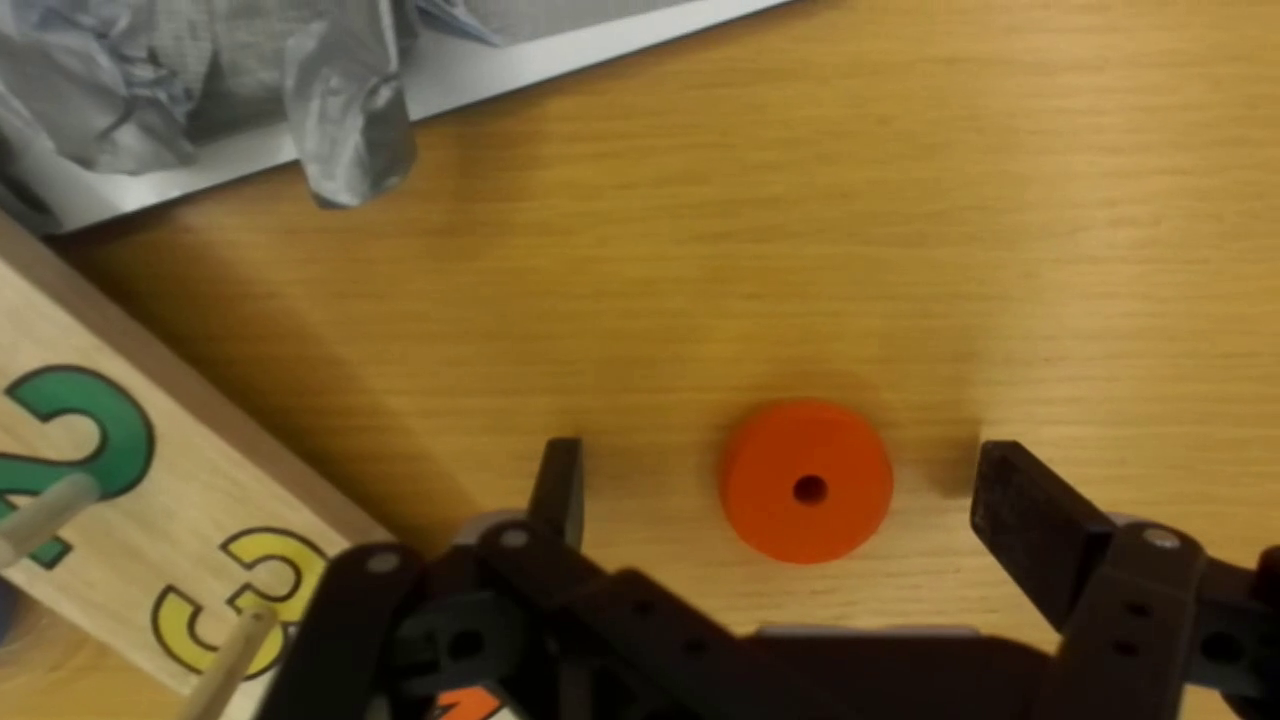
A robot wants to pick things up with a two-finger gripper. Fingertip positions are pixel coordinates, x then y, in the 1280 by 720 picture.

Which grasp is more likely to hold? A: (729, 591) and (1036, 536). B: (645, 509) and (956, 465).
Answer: B

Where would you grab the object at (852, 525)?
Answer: [[682, 530], [921, 415]]

